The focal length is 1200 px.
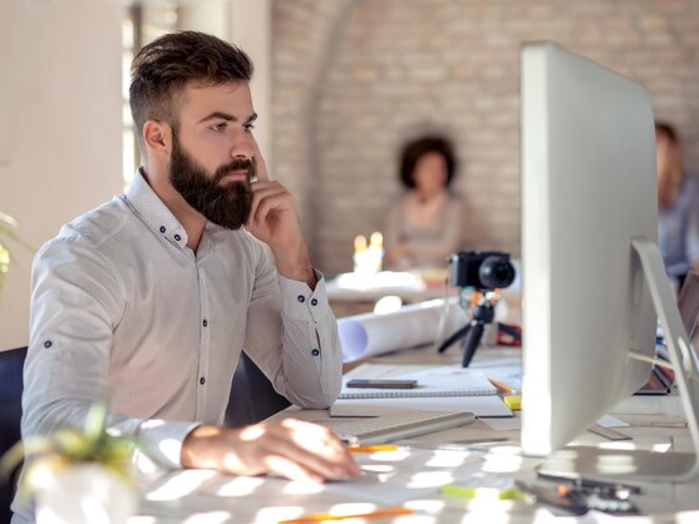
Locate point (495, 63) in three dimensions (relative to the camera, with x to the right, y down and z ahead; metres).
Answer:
(0.92, -1.26, 7.64)

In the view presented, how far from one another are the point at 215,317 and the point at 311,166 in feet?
18.2

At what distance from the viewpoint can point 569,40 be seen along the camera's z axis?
7.58 m

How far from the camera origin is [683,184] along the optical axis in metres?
7.16

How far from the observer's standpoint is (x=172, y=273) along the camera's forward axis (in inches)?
85.0

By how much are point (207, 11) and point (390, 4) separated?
5.07 ft

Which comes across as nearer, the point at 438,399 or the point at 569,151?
the point at 569,151

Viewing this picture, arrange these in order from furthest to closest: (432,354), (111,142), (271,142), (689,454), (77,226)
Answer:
(271,142) > (111,142) > (432,354) > (77,226) > (689,454)

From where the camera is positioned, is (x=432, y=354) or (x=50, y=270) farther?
(x=432, y=354)

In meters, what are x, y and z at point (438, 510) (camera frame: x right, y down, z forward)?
(0.10, 0.29, 1.39)

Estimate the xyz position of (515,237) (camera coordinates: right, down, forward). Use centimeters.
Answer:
(105, -16, 765)

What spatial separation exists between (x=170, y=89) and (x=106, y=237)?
0.32m

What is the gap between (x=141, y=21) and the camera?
6019mm

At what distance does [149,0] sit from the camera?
419 cm

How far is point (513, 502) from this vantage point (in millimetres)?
1433

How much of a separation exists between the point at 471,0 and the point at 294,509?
21.6 ft

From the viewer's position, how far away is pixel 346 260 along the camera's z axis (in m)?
7.78

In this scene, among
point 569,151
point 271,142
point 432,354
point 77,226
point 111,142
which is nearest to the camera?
point 569,151

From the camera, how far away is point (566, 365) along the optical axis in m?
1.33

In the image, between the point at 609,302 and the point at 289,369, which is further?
the point at 289,369

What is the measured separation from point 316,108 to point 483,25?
1.18 m

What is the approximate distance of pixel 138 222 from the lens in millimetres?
2157

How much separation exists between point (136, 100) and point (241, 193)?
29 centimetres
